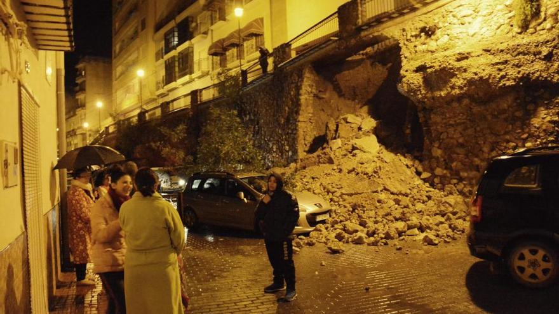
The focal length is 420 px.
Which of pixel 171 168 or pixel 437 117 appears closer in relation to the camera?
pixel 437 117

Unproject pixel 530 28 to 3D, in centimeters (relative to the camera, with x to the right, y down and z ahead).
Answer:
(626, -322, 1042)

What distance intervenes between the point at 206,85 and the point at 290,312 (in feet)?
110

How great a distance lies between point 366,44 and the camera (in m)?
15.4

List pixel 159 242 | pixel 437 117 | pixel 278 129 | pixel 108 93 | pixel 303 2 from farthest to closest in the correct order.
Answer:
pixel 108 93, pixel 303 2, pixel 278 129, pixel 437 117, pixel 159 242

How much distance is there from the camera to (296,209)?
5875mm

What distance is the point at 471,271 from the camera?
271 inches

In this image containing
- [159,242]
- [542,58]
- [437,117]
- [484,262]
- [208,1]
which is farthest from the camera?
[208,1]

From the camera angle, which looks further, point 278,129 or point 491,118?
point 278,129

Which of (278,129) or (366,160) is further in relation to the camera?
(278,129)

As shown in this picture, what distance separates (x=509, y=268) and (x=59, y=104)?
27.2ft

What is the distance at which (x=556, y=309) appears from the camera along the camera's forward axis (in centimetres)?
514

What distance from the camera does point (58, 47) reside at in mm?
6191

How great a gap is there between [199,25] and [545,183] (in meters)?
35.7

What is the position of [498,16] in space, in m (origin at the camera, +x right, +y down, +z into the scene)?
(5.85, -3.77, 11.15)

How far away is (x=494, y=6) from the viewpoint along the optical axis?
36.9ft

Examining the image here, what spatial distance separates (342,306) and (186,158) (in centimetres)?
1618

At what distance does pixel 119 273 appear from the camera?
4.16 metres

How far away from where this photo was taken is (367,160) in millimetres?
13336

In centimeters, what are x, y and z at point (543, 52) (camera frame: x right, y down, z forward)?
(634, -252, 1002)

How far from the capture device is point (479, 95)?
11211mm

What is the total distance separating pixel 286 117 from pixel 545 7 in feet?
33.8

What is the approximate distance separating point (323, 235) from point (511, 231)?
4390 mm
